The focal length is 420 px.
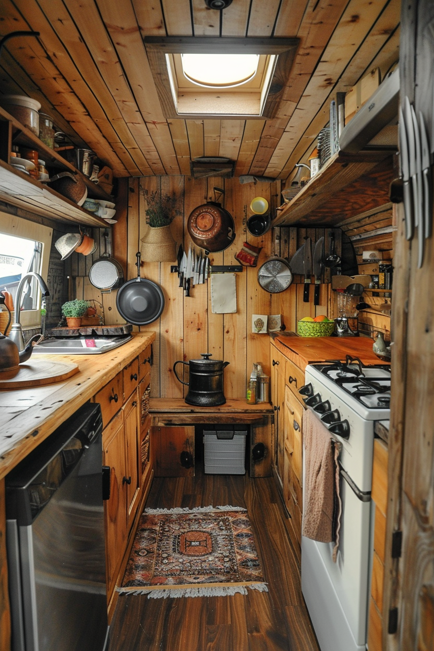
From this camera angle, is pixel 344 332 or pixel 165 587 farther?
pixel 344 332

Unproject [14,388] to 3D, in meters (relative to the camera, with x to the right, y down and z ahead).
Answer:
(-0.71, 0.22, 1.46)

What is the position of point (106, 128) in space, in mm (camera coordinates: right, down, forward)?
(-634, -1130, 2422)

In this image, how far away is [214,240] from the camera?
3351 millimetres

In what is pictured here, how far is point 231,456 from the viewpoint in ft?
10.5

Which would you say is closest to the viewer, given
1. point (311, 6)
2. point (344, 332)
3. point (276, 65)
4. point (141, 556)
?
point (311, 6)

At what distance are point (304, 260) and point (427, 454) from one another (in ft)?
9.22

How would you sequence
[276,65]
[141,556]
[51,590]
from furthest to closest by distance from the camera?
[141,556] > [276,65] > [51,590]

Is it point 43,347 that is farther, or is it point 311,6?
point 43,347

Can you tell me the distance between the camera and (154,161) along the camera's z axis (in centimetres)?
307

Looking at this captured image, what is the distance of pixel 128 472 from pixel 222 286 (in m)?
1.76

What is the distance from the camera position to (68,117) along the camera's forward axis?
7.40ft

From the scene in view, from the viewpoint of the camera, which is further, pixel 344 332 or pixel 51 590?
pixel 344 332

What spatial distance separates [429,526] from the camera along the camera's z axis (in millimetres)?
698

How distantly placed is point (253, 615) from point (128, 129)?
257cm

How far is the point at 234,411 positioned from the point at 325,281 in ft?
4.21

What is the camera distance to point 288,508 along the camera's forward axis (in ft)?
8.08

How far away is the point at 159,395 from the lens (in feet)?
11.6

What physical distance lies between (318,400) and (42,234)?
7.02 feet

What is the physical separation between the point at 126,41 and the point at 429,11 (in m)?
1.26

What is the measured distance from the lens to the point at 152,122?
2.35 meters

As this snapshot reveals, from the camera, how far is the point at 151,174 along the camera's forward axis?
3.40 m

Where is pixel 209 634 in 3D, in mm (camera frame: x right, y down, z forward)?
(-32, 1280, 1729)
